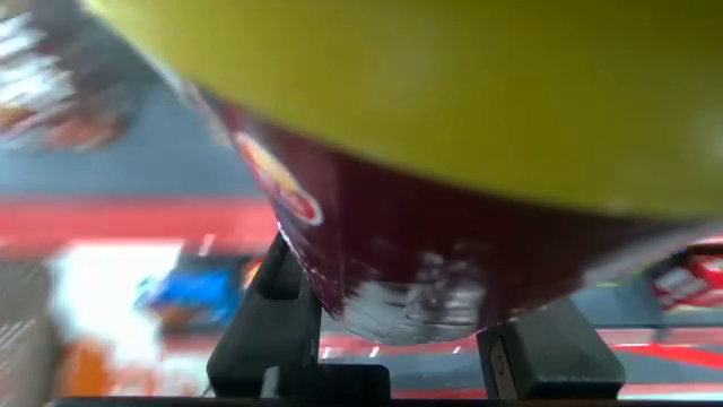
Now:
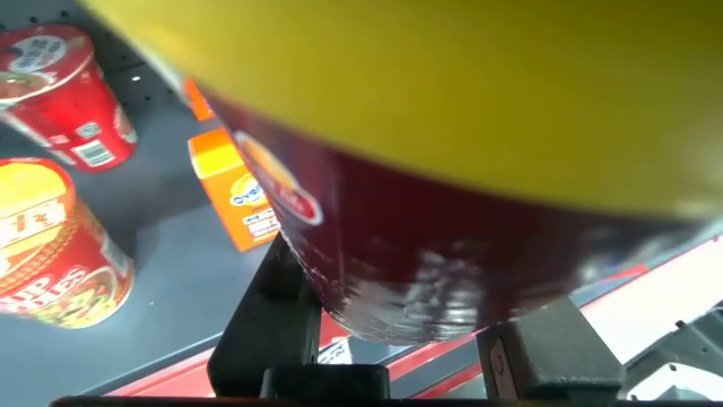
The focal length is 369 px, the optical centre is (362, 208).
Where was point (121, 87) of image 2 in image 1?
out of view
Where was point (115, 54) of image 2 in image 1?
out of view
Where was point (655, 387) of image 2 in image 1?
out of view
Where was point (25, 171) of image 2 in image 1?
out of view
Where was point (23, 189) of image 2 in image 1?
out of view
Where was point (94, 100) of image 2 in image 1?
out of view
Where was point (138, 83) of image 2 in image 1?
out of view
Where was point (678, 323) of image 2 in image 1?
out of view
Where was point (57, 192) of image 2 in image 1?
out of view
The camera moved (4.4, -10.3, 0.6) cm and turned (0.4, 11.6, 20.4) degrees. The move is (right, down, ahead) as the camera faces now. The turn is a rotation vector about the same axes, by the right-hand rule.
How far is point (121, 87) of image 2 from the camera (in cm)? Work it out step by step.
Same point in image 1: out of view, so can't triangulate
Depth by eye ≈ 38.4 cm
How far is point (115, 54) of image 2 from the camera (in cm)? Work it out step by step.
Same point in image 1: out of view, so can't triangulate
Depth by eye ≈ 35.8 cm
